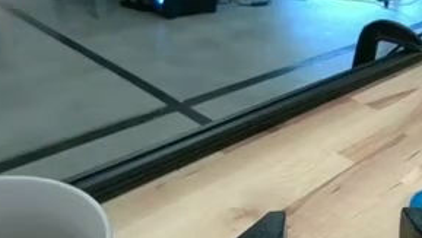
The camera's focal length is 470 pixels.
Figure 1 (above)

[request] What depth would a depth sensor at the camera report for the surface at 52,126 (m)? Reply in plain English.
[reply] 2.22 meters from the camera.
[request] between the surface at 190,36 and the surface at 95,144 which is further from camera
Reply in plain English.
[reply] Farther: the surface at 190,36
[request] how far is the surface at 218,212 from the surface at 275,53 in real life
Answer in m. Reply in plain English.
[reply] My estimate is 2.90 meters.
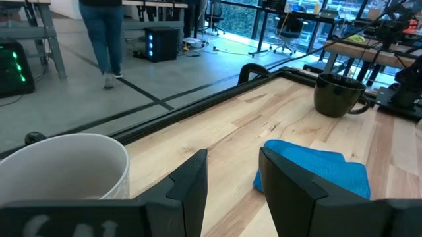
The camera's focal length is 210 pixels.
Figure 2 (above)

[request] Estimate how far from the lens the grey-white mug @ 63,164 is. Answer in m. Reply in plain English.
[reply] I'd say 0.22 meters.
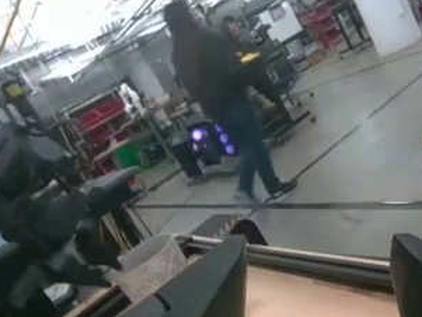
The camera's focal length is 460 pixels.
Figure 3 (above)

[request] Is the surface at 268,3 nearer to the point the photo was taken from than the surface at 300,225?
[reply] No.
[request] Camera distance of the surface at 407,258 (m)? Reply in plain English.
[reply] 0.09 meters.
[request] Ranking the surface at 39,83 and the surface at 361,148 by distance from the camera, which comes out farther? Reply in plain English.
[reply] Looks like the surface at 39,83.
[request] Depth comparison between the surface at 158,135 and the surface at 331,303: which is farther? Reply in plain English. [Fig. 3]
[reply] Probably the surface at 158,135.
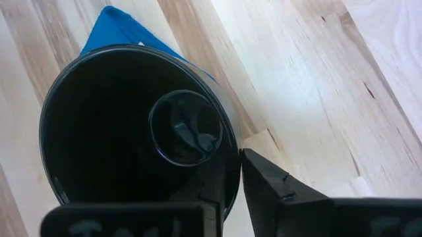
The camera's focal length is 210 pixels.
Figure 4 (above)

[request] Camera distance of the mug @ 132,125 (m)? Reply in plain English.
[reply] The camera is 0.16 meters from the mug @ 132,125.
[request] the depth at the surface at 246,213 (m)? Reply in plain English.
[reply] 0.19 meters from the camera.
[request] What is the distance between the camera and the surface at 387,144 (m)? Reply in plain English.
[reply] I'd say 0.16 meters.
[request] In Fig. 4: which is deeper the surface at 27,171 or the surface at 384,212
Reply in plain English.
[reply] Farther: the surface at 27,171
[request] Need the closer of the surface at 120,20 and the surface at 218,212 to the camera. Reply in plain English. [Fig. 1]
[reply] the surface at 218,212
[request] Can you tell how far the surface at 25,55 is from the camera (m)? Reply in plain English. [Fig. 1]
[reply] It's about 2.95 meters away.
